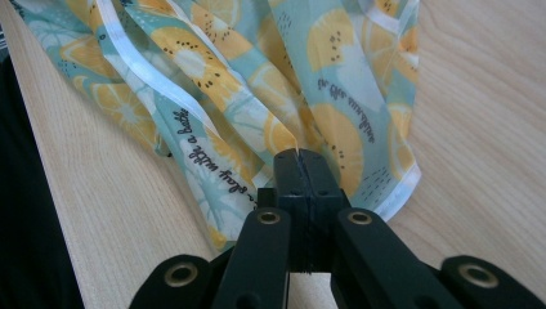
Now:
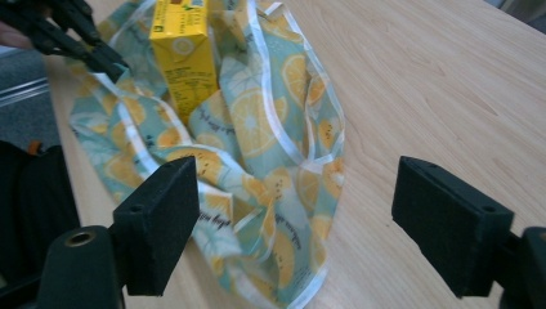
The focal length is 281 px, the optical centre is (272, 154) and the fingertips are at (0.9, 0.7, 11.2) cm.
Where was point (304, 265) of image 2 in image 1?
[380, 168]
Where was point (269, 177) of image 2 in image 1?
[319, 24]
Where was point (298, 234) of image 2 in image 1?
[369, 119]
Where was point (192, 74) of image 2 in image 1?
out of view
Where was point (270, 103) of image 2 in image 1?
out of view
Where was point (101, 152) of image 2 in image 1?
[57, 33]
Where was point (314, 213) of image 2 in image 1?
[387, 99]
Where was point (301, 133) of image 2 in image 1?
out of view
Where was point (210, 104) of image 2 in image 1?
out of view
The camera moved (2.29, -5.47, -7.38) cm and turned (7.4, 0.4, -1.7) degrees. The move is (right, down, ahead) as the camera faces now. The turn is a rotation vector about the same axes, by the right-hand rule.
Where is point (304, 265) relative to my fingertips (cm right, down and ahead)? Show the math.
Same point in image 1: (380, 168)
Lens distortion: small
With the camera's turn undone = (380, 168) rotated by (-7.4, -0.4, 1.7) degrees = (378, 208)
Shift in x = 378 - 304 = 74 px
Pixels from centre = 378 - 272 = 106 px
Depth = (focal length * move right - pixels from centre * move ahead) / shift = (281 * 2.29 - 106 * (-7.38)) / 74 = (643.49 - (-782.28)) / 74 = 1425.77 / 74 = 19.3 cm
Right of the camera = (x - centre x) * depth / focal length = (304 - 272) * 19.3 / 281 = 2.2 cm
Down from the camera = (y - centre y) * depth / focal length = (265 - 154) * 19.3 / 281 = 7.6 cm
From the fingertips = (right, down, depth) - fingertips = (2.2, 7.6, 19.3) - (0.9, 0.7, 11.2) = (1.3, 6.9, 8.1) cm
Would closing now pinch that exact spot? no
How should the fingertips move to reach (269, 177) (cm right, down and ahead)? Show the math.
Same point in image 1: (319, 24)
Lens distortion: small
With the camera's turn undone = (319, 24) rotated by (-7.4, -0.4, 1.7) degrees = (318, 67)
Shift in y = 67 - 177 = -110 px
Pixels from centre = 67 - 154 = -87 px
Depth = (focal length * move down - pixels from centre * move ahead) / shift = (281 * (-5.47) - (-87) * (-7.38)) / (-110) = (-1537.07 - 642.06) / (-110) = -2179.13 / (-110) = 19.8 cm
Right of the camera = (x - centre x) * depth / focal length = (269 - 272) * 19.8 / 281 = -0.2 cm
Down from the camera = (y - centre y) * depth / focal length = (177 - 154) * 19.8 / 281 = 1.6 cm
From the fingertips = (right, down, depth) - fingertips = (-0.2, 1.6, 19.8) - (0.9, 0.7, 11.2) = (-1.1, 0.9, 8.6) cm
Would closing now pinch that exact spot? no
